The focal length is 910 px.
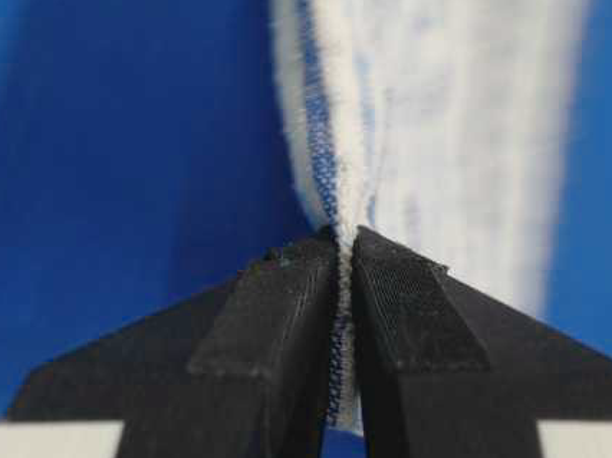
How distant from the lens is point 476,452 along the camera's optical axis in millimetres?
86

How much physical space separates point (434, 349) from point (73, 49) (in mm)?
188

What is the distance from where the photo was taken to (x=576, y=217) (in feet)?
0.91

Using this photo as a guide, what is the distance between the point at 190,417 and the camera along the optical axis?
89 millimetres

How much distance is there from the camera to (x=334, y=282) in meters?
0.14

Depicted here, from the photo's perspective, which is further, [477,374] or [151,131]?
[151,131]

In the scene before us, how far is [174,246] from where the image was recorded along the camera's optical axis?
25.6 centimetres

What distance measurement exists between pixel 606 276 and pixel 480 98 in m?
0.07

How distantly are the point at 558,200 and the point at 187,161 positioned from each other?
0.364ft

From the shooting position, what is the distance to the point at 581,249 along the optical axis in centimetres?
27.5

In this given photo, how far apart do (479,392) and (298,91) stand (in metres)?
0.18

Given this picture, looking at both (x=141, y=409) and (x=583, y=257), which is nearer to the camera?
(x=141, y=409)

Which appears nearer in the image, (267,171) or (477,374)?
(477,374)

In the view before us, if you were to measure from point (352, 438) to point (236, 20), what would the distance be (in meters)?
0.12

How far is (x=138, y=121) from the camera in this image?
259 mm

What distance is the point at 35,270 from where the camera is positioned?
9.77 inches

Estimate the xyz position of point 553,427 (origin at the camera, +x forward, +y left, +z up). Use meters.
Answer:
(0.082, -0.022, -0.018)

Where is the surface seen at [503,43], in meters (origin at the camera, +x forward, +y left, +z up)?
(0.267, -0.058, 0.055)

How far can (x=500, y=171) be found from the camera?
26.7 cm

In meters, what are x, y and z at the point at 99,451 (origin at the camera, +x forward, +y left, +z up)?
(0.078, 0.017, -0.019)
